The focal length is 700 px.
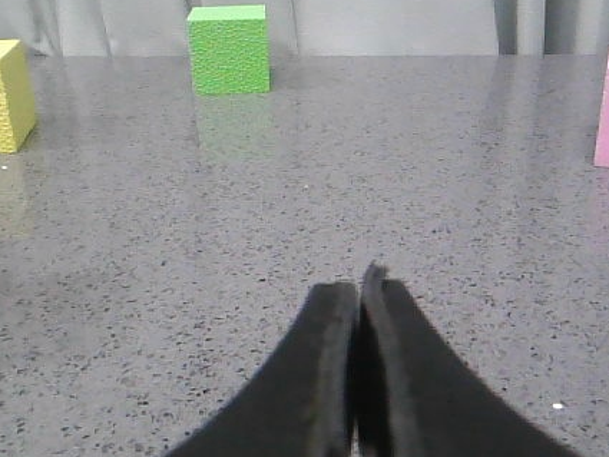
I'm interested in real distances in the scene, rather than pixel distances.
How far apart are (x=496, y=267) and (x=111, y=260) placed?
0.575ft

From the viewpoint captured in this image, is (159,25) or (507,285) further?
(159,25)

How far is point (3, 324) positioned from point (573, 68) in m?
0.511

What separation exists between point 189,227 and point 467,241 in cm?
13.8

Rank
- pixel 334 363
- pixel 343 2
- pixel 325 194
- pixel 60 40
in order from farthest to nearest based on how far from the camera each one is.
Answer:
pixel 60 40 → pixel 343 2 → pixel 325 194 → pixel 334 363

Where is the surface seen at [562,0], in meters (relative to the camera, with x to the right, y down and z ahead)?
(0.254, -0.224, 0.664)

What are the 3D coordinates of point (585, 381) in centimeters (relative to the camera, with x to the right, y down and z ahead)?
(9.6, 5.2, 24.1)

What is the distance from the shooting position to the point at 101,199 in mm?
396

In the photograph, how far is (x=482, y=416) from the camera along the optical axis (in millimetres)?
76

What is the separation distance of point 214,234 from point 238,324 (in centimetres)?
8.0

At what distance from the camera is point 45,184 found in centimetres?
42.1

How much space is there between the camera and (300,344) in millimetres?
97

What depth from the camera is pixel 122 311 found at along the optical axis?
29.5 cm

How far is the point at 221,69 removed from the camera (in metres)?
0.559

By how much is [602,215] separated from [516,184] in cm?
5.3

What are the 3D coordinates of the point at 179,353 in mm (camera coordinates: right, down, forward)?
(-45, 45, 269)

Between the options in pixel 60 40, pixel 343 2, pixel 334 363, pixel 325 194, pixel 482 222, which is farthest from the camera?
pixel 60 40

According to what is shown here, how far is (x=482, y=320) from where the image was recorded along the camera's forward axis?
27.5 cm

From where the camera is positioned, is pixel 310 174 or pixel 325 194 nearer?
pixel 325 194

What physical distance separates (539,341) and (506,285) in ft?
0.127

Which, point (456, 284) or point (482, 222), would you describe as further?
point (482, 222)

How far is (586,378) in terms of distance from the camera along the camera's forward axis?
24.2 centimetres

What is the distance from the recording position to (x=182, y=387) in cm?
25.2
